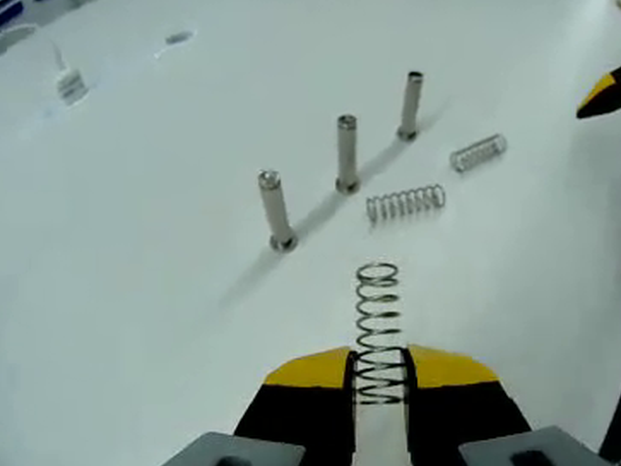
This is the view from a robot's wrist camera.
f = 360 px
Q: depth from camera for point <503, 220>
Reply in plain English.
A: The distance between the camera and point <503, 220> comes out to 22.5cm.
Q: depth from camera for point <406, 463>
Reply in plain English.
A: The distance between the camera and point <406, 463> comes out to 14.8cm.
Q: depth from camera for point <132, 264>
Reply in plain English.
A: The distance between the camera and point <132, 264> comes out to 22.7cm.
